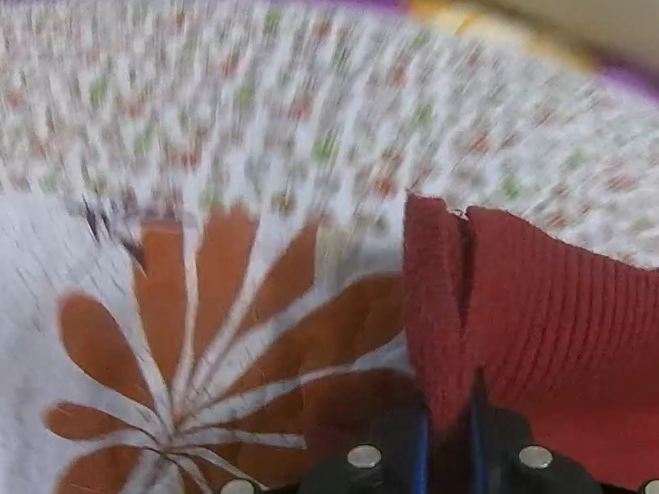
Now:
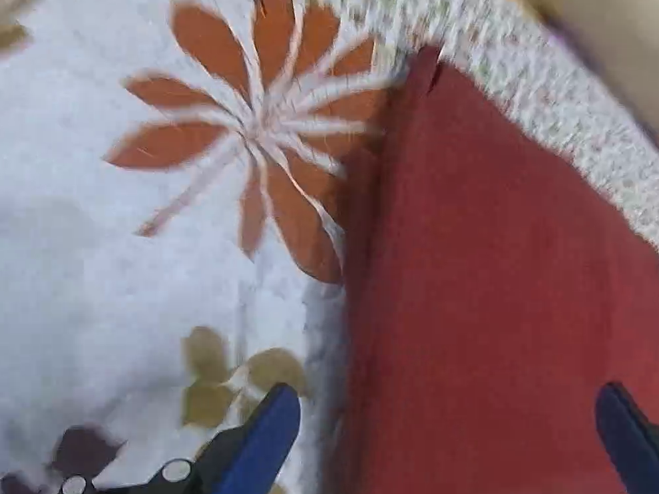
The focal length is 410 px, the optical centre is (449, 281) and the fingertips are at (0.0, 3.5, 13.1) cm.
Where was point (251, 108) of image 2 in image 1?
[157, 415]
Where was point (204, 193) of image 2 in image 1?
out of view
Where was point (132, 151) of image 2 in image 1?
[71, 489]
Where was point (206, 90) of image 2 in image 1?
[107, 410]
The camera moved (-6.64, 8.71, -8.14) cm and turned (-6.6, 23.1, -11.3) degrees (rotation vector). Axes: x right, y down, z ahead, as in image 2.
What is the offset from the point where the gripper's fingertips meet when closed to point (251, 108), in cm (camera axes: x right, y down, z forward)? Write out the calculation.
Same point in image 1: (157, 415)
Lens distortion: too large to triangulate
Depth by eye: about 15.1 cm
Right of the camera: about -8.6 cm
Down from the camera: about -7.5 cm
From the fingertips = (right, down, depth) - fingertips = (-8.6, -7.5, 15.1) - (0.0, 3.5, 13.1) = (-8.6, -11.0, 2.0) cm
Between the fingers? no
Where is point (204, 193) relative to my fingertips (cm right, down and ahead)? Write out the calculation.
Same point in image 1: out of view, so can't triangulate
Depth by eye: about 13.4 cm
Right of the camera: about -9.4 cm
Down from the camera: about -3.4 cm
From the fingertips = (right, down, depth) - fingertips = (-9.4, -3.4, 13.4) - (0.0, 3.5, 13.1) = (-9.4, -6.9, 0.3) cm
Between the fingers? no
